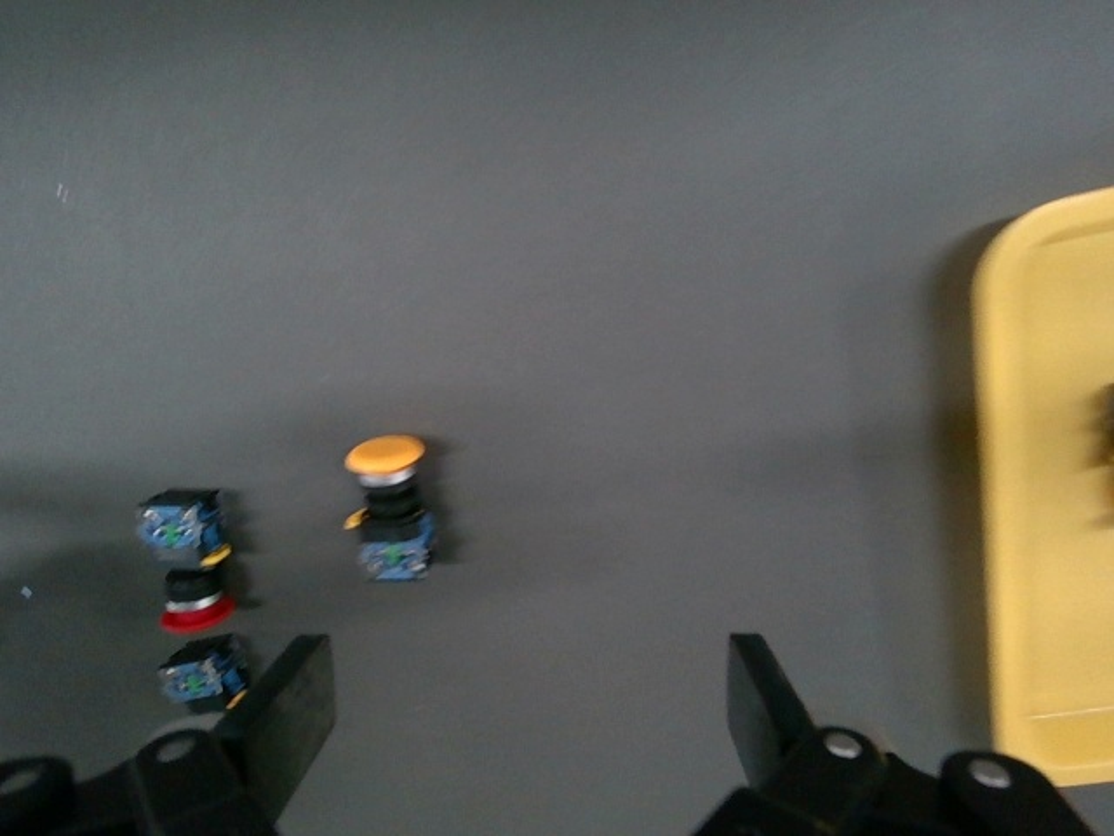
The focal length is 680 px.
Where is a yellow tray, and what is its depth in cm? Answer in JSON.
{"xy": [1046, 270], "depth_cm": 32.8}
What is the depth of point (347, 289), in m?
0.359
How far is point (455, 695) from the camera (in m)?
0.432
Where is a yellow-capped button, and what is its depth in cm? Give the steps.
Location: (389, 453)
Opposite edges: (348, 455), (422, 455)
Size in the image = 422 - 348 = 74 px
Real size ≈ 3.9 cm
Depth = focal length * real size / size in the image = 680 * 3.9 / 74 = 35.8 cm
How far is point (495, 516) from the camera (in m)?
0.393
